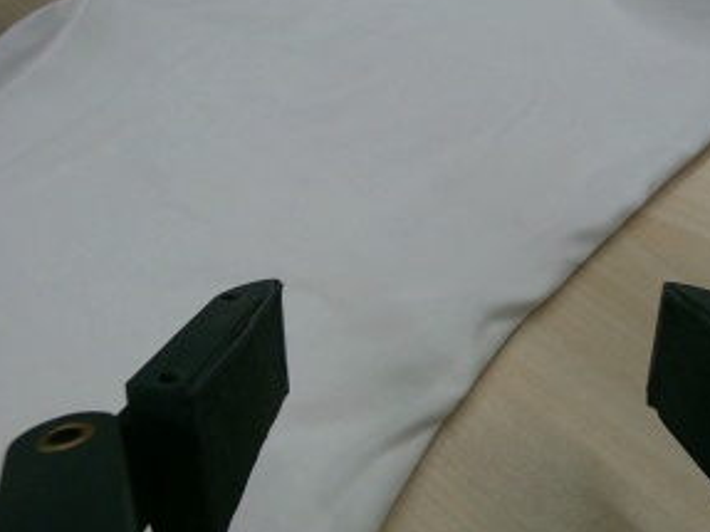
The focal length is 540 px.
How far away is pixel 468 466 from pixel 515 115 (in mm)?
137

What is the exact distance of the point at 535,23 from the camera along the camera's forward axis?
0.243m

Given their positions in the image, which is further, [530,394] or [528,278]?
[528,278]

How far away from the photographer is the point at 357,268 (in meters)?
0.174

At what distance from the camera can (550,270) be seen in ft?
0.523

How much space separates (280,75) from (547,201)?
0.453 feet

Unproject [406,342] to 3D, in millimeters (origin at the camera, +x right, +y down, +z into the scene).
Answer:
(15, 22, 154)

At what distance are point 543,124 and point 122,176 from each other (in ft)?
0.544

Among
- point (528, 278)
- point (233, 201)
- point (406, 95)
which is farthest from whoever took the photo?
point (406, 95)

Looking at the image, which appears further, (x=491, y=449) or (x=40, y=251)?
(x=40, y=251)

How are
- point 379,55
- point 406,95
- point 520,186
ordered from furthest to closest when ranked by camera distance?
point 379,55, point 406,95, point 520,186

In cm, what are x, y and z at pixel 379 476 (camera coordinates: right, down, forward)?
(0.6, 5.1, 13.0)

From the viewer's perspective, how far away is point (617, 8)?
0.788 feet

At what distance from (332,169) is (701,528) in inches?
6.25

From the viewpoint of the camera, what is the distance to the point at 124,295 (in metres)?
0.185

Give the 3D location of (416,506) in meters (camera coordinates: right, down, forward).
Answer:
(0.015, 0.058, 0.127)

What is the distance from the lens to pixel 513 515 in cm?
12.1

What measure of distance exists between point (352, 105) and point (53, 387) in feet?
0.484

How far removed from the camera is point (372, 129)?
0.705 ft

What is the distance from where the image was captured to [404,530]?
0.409 feet

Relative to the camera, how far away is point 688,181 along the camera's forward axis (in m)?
0.170

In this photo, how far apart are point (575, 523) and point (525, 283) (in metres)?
0.068
